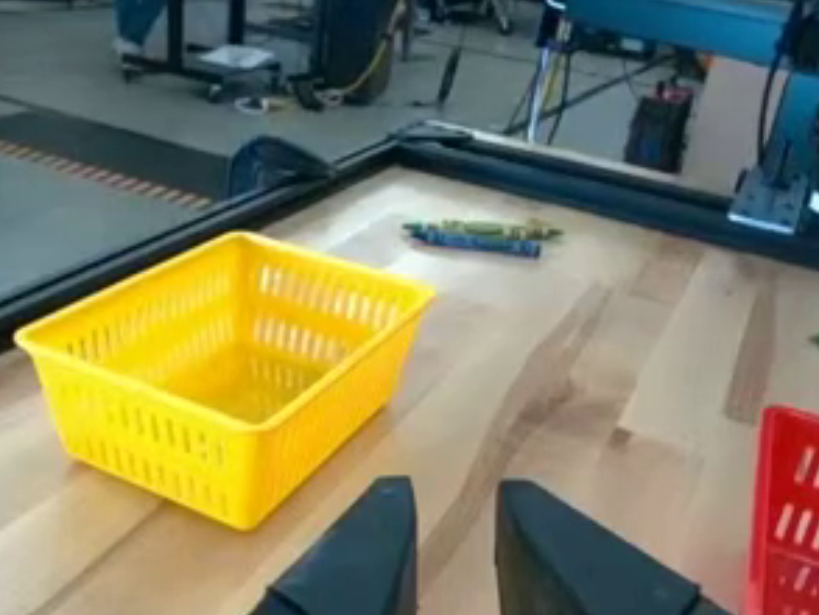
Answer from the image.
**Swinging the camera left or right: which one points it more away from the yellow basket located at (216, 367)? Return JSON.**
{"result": "right"}

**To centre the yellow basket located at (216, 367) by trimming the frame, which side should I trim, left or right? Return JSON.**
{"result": "right"}

